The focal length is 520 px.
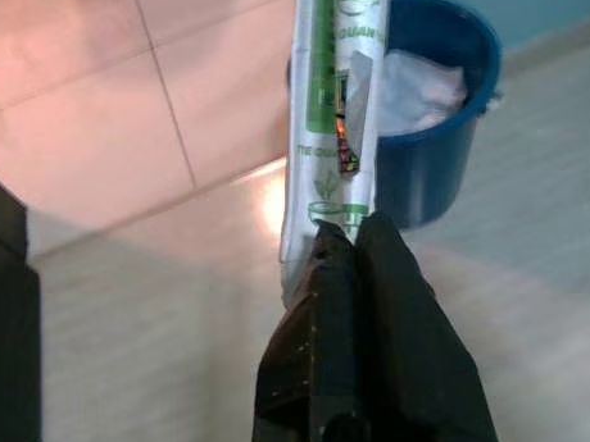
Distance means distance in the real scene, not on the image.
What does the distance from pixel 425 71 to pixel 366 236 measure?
0.798 m

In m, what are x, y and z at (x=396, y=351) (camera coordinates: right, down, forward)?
(0.013, 0.016, 0.067)

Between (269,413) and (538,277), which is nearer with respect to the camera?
(269,413)

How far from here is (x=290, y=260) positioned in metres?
0.122

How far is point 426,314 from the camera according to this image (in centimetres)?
7.1

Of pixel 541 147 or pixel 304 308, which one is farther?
pixel 541 147

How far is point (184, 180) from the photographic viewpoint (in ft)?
3.389

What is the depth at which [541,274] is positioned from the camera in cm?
78.8

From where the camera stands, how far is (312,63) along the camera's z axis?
12.2 cm

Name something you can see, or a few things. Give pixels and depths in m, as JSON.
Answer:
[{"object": "long flat wrapper", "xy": [340, 76], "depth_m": 0.113}]

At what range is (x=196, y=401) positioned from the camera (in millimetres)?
795

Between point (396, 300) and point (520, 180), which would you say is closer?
point (396, 300)

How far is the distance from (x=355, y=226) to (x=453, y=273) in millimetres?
750

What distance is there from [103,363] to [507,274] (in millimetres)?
645

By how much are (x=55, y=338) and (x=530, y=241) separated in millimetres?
785

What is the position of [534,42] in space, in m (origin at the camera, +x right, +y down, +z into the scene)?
(0.456, -0.340, 0.973)

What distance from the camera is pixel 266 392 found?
7.2cm

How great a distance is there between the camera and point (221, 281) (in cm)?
87.8
